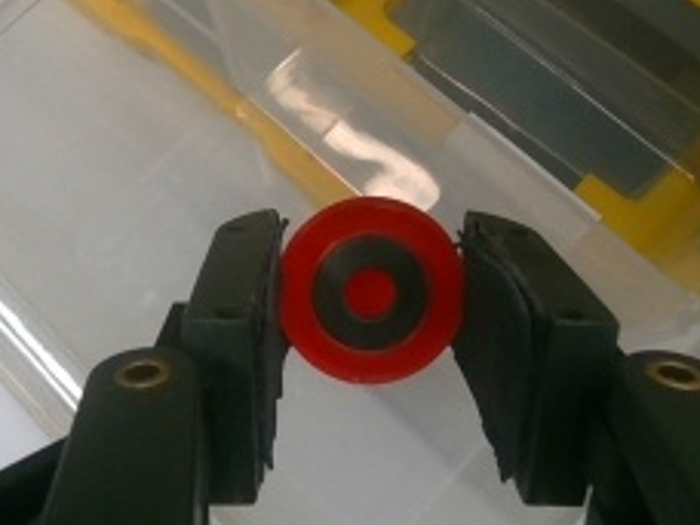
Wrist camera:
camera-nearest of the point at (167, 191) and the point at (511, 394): the point at (511, 394)
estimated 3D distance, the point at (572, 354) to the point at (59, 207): 27.9 centimeters
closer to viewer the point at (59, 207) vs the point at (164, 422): the point at (164, 422)
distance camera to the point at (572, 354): 7.6 centimeters
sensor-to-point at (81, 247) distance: 29.8 centimeters
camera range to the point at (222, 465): 7.9 centimeters
